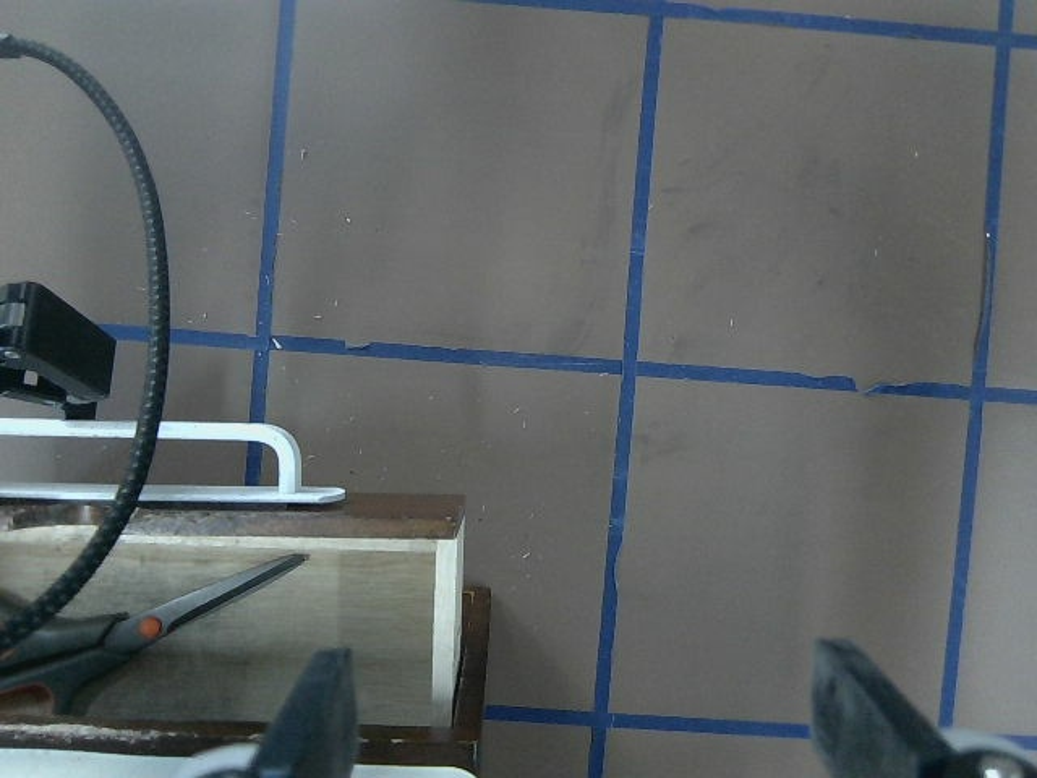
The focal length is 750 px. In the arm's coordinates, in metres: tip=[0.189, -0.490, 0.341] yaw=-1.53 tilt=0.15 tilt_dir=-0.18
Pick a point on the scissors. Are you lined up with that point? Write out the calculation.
Scissors: pixel (70, 652)
Spot straight below the gripper: (529, 498)
Error right in the picture ≈ -0.224 m
Error up in the picture ≈ -0.053 m
Picture right, in the arm's axes = (cos(yaw), sin(yaw)) = (cos(-1.53), sin(-1.53)) = (0.041, -0.999)
Picture up, in the arm's axes = (-sin(yaw), cos(yaw)) = (0.999, 0.041)
Move = error right × picture right + error up × picture up = -0.224 × (0.041, -0.999) + (-0.053) × (0.999, 0.041) = (-0.062, 0.222) m
Target = tip + move = (0.189, -0.490) + (-0.062, 0.222) = (0.127, -0.268) m
Distance to move = √((-0.062)² + 0.222²) = 0.230 m
Lined up (within 0.02 m)? 0.230 ≥ 0.02, so no
